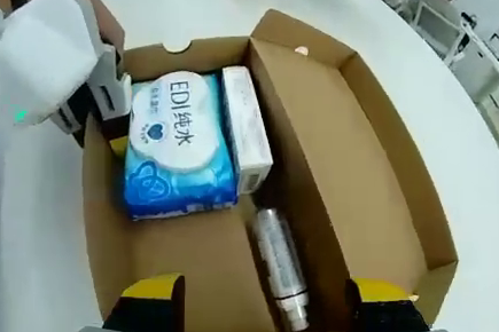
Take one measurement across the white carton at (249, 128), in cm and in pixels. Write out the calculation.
Physical size: about 3.0 cm
Edge pixels: (229, 131), (263, 126)
Size in the image = sqrt((263 - 229)^2 + (131 - 126)^2) = 34 px
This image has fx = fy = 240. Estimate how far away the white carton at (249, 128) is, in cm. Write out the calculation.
Distance from the camera = focal length * physical size / size in the image = 240 * 3.0 / 34 = 21.2 cm
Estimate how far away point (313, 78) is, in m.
0.25
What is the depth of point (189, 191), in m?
0.19
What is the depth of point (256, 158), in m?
0.19
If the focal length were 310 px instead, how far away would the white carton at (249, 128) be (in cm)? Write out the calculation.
Distance from the camera = focal length * physical size / size in the image = 310 * 3.0 / 34 = 27.4 cm
